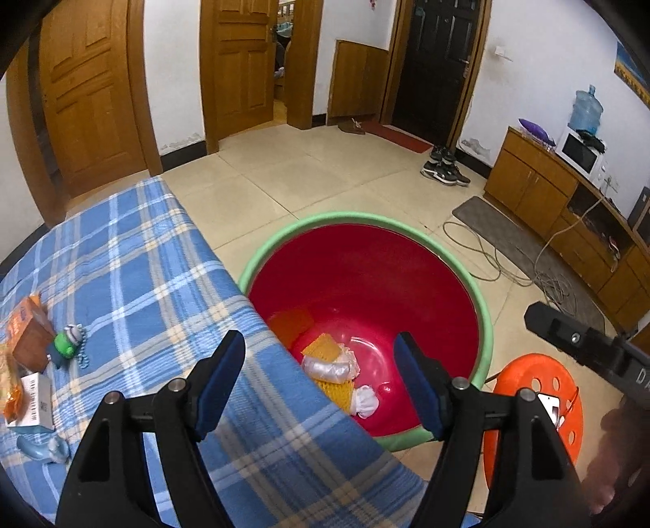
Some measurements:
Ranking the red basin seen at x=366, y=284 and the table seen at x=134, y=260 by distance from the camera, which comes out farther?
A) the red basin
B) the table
A
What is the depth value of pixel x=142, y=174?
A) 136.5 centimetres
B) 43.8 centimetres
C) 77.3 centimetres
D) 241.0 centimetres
A
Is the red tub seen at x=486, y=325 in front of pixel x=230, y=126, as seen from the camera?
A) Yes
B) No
A
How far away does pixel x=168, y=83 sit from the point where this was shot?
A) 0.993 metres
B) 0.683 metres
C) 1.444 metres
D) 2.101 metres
A
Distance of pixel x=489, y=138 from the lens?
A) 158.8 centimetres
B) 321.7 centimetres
A
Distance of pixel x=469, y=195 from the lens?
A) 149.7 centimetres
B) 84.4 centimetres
A
